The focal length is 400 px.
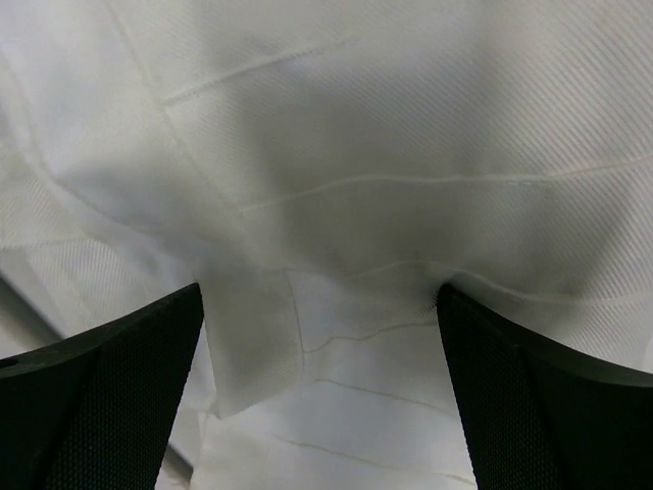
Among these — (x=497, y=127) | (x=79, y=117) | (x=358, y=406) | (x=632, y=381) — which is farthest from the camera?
(x=358, y=406)

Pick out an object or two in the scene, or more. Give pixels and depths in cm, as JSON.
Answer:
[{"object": "pleated cloth", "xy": [337, 204], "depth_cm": 12.2}]

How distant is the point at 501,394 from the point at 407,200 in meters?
0.056

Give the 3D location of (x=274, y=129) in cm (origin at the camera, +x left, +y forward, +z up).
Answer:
(1.7, 11.5, 3.2)

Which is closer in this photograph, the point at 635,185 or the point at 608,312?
the point at 635,185

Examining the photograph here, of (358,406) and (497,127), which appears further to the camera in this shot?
(358,406)

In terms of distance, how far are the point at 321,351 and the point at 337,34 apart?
0.368ft

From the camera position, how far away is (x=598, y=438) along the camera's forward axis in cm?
5.9

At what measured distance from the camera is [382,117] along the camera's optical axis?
10.6cm

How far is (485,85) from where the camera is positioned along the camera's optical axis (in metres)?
0.097

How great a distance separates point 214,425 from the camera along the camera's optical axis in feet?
0.666

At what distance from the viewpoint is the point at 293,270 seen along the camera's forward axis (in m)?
0.138

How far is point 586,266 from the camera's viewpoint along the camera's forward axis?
4.55 inches

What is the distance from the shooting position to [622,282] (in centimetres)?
11.7

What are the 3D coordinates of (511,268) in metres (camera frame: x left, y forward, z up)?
(-0.053, 0.120, -0.008)

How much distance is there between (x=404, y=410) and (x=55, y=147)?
16.0cm

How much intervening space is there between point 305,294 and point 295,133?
58mm

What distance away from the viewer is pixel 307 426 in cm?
18.6
